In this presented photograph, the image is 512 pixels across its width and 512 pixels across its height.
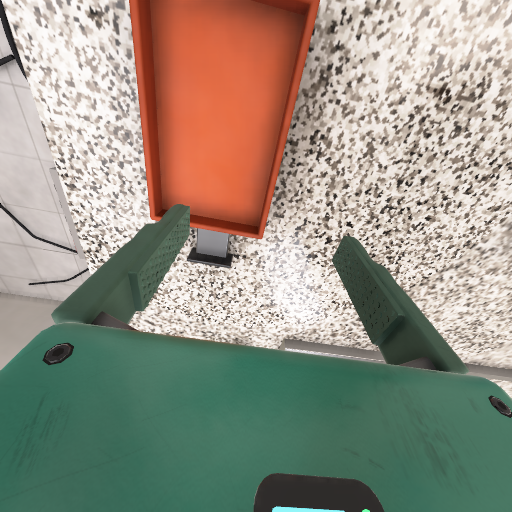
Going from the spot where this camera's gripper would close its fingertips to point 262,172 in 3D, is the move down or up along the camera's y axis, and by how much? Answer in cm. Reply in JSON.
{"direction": "up", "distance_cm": 5.5}

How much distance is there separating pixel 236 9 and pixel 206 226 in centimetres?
13.8

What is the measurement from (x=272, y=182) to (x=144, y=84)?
0.333 feet

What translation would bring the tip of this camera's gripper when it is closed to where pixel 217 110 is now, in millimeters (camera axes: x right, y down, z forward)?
(-35, -91, 5)

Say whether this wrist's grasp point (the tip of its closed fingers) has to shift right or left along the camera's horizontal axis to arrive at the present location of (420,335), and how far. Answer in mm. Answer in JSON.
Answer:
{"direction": "right", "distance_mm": 56}

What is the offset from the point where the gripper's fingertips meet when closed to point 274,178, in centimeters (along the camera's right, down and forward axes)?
(0.7, -4.5, 1.4)

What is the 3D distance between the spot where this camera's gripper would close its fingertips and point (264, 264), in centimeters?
12.1

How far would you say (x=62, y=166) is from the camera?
203 mm

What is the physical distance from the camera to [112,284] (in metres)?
0.069

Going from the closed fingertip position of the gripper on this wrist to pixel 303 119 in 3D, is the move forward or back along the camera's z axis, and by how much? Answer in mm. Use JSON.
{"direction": "forward", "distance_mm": 32}

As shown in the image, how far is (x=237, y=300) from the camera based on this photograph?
301 mm

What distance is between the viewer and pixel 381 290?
9.9 centimetres

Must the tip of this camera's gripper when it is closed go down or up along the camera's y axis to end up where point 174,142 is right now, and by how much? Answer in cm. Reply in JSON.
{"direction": "up", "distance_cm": 7.4}

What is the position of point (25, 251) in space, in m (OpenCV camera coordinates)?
(-1.545, -0.030, 1.393)

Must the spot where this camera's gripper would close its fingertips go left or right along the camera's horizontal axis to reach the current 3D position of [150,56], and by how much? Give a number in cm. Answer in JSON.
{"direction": "left", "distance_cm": 7.3}

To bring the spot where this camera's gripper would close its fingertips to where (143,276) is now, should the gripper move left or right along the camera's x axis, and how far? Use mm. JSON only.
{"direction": "left", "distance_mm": 51}

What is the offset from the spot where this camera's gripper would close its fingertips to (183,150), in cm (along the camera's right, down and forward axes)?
(-6.5, -7.0, 2.0)

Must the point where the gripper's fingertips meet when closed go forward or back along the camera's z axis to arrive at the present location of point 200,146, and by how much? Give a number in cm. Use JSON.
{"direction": "forward", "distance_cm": 1.8}

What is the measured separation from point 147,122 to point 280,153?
0.093 m

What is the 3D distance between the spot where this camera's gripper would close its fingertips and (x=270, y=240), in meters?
0.100
